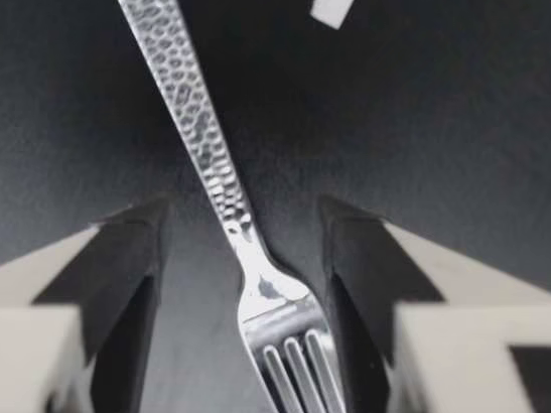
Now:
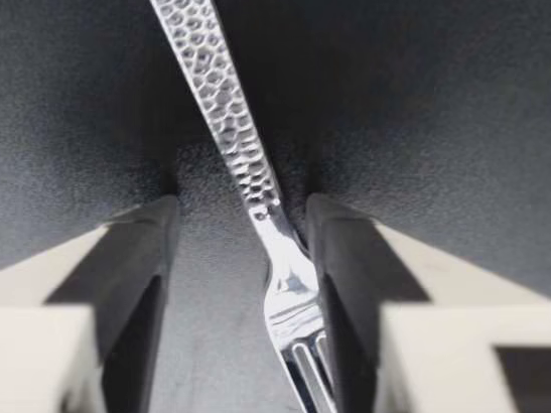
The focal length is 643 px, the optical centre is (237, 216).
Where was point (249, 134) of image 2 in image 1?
[223, 159]
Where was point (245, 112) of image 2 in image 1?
[219, 139]
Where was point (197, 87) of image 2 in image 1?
[178, 116]
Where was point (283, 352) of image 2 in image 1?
[255, 355]
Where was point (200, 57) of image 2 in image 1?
[181, 91]
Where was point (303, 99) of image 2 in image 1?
[271, 127]
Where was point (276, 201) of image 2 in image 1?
[247, 219]
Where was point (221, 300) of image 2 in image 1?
[199, 308]
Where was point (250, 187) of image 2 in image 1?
[224, 206]
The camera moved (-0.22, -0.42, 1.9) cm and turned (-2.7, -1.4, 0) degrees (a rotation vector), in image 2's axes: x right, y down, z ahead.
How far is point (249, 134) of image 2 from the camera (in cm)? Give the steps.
Match in image 1: (223, 159)
Lens distortion: small
With the camera's turn undone = (223, 159) rotated by (2.7, 1.4, 0) degrees = (239, 128)
Parallax in x = 239 − 249 = -10 px
Pixels from centre = 239 − 237 = 2 px
Depth = (focal length × move right − pixels from centre × move ahead) ÷ parallax = (643 × (-0.22) − 2 × 1.9) ÷ (-10) = (-141.46 − 3.8) ÷ (-10) = -145.26 ÷ (-10) = 14.5 cm
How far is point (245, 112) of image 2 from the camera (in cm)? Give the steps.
Match in image 1: (219, 139)
Lens distortion: small
With the camera's turn undone = (219, 139) rotated by (2.7, 1.4, 0) degrees = (235, 108)
Parallax in x = 235 − 245 = -10 px
Pixels from centre = 235 − 237 = -2 px
Depth = (focal length × move right − pixels from centre × move ahead) ÷ parallax = (643 × (-0.22) − (-2) × 1.9) ÷ (-10) = (-141.46 − (-3.8)) ÷ (-10) = -137.66 ÷ (-10) = 13.8 cm
